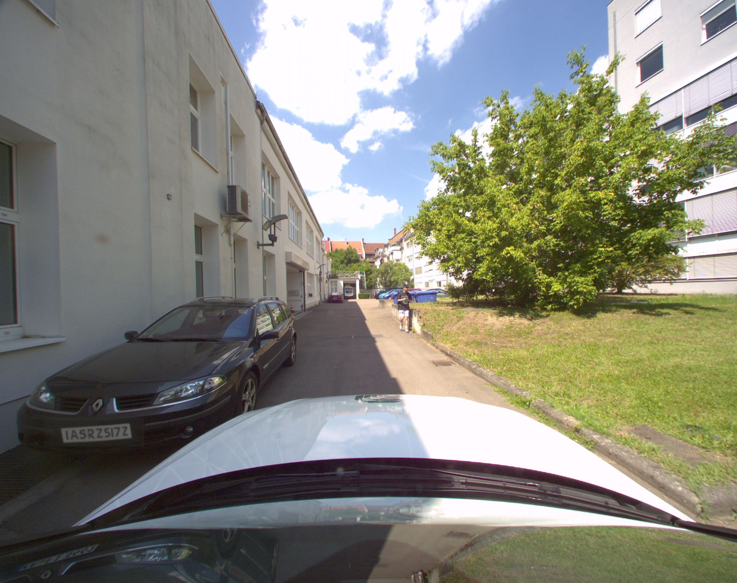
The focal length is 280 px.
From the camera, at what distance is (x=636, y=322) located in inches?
268

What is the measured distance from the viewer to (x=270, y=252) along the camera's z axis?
40.9 ft

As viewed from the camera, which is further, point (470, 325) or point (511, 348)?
point (470, 325)

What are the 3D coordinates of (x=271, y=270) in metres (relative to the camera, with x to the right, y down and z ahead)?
(-4.87, -0.92, 13.15)

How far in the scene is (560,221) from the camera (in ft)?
24.5

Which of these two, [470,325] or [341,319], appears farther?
[341,319]

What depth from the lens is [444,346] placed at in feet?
23.4

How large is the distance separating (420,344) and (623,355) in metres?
4.38

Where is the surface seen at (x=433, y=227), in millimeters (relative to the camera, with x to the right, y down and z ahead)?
(2543, -2620, 11710)

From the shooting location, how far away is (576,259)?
9.48m

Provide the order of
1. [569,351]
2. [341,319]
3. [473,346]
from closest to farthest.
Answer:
[569,351], [473,346], [341,319]

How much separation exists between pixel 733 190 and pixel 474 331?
16.7 m

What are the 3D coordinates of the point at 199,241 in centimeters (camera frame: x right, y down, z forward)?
(-432, -118, 684)

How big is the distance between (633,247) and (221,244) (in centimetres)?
1112

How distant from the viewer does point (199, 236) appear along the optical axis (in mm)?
6849

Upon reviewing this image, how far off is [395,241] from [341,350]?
72168 mm

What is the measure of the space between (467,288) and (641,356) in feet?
21.1

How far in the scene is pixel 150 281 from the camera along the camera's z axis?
4648mm

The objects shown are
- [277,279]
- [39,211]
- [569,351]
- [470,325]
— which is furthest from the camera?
[277,279]

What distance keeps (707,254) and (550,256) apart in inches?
500

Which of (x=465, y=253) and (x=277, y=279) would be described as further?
(x=277, y=279)

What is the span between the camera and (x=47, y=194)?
330 centimetres

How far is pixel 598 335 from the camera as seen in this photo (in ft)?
20.1
